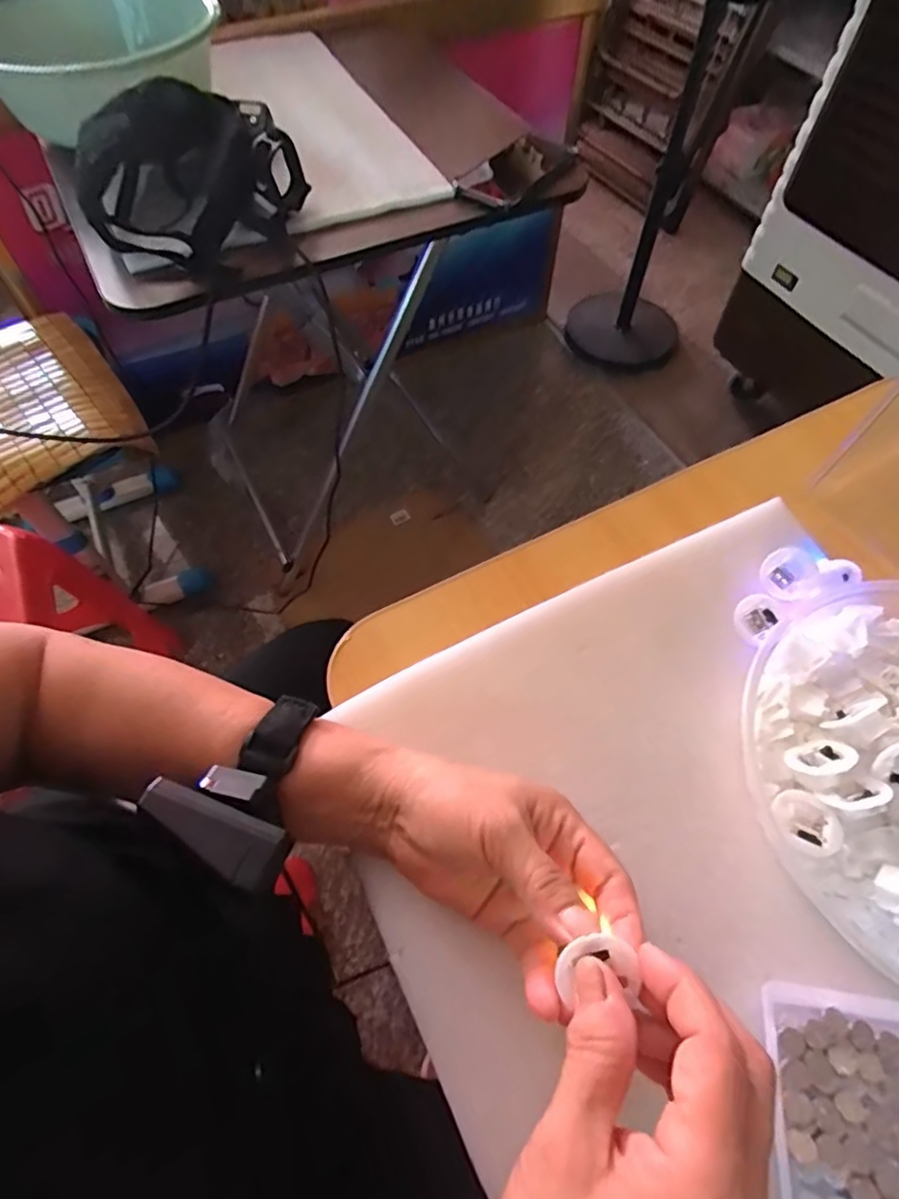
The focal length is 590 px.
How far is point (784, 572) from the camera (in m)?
0.383
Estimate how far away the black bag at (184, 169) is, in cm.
62.2
